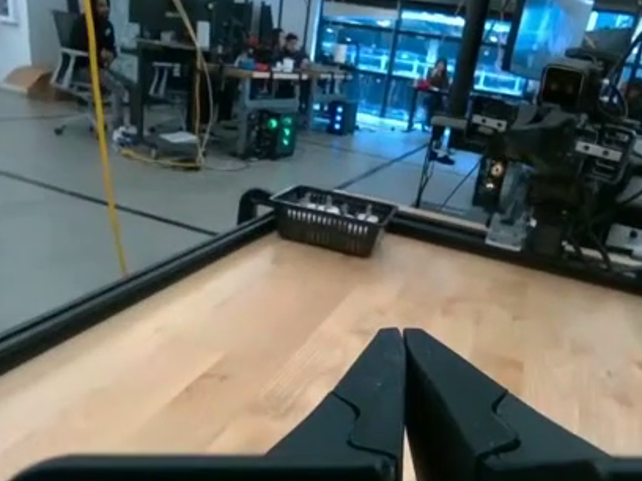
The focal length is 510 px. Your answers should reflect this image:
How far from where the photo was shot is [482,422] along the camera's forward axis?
2.53 inches

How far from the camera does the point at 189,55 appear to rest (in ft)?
13.79

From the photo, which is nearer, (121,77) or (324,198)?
(324,198)

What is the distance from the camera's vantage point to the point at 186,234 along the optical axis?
280.7 cm

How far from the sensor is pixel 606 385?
0.44m

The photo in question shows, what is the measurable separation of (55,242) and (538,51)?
226.9cm

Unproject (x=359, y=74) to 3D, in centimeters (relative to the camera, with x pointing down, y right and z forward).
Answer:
(-155.2, 36.6, 480.5)

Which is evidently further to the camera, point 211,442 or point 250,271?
point 250,271

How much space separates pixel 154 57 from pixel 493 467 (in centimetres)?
457.0

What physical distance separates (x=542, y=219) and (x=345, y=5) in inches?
176.69

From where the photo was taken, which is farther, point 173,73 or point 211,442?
point 173,73

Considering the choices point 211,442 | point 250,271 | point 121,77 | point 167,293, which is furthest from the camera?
point 121,77

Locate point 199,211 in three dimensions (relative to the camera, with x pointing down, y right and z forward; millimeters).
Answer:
(-177, -743, 3179)

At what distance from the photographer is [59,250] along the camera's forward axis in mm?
2403

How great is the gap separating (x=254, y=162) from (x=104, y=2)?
1715mm

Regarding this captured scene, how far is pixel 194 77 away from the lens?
14.321 feet

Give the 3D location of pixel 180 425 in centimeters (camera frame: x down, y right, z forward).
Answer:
(12.0, -9.1, 33.2)

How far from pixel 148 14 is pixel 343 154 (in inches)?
77.07

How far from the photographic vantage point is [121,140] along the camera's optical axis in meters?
4.37

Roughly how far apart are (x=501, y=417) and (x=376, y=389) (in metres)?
0.02

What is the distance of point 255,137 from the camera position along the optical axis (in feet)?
15.05

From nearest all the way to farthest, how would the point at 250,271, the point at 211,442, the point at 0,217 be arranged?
the point at 211,442, the point at 250,271, the point at 0,217

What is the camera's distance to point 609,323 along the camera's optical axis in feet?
1.85
